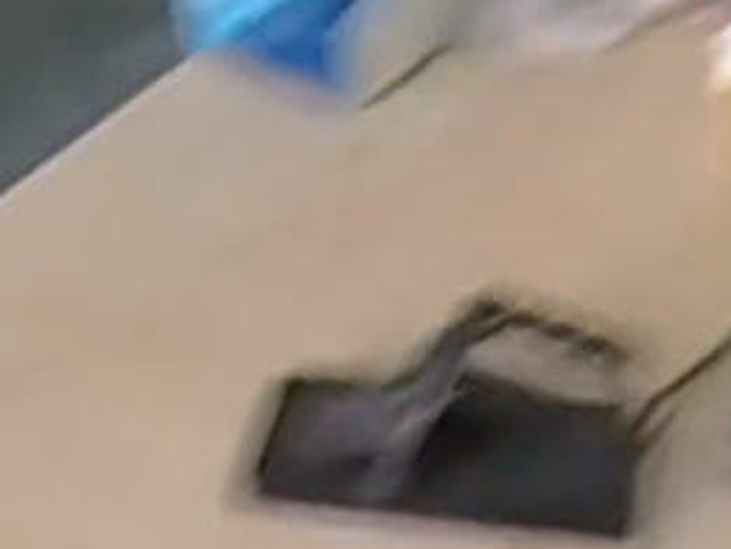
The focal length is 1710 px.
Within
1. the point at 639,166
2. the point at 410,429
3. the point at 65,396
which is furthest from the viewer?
the point at 639,166

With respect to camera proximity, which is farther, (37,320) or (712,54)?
(712,54)

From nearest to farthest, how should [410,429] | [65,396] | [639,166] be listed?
[410,429], [65,396], [639,166]

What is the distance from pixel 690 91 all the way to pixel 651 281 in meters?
0.154

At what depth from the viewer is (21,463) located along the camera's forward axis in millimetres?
738

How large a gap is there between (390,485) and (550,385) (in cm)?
7.6

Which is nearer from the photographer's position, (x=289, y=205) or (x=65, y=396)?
(x=65, y=396)

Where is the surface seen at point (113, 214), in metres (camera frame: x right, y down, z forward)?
(-0.125, -0.030, 0.859)

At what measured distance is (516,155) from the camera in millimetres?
882

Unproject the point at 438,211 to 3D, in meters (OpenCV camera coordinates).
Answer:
(0.036, -0.031, 0.836)

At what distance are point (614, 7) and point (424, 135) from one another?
13.4 centimetres

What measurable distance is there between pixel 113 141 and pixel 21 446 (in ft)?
0.644

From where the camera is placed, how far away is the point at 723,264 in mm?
794

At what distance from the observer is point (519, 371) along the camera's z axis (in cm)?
67.4

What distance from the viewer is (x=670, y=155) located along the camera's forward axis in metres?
0.862

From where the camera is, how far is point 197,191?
872 mm

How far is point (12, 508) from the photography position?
0.721m

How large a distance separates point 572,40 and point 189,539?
1.254 ft

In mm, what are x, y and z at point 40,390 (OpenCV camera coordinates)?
(-148, 53, 780)

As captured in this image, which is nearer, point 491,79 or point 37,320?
point 37,320

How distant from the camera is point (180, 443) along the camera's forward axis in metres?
0.733

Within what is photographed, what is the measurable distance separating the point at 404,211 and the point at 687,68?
0.186 meters

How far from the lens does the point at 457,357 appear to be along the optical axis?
2.198 ft
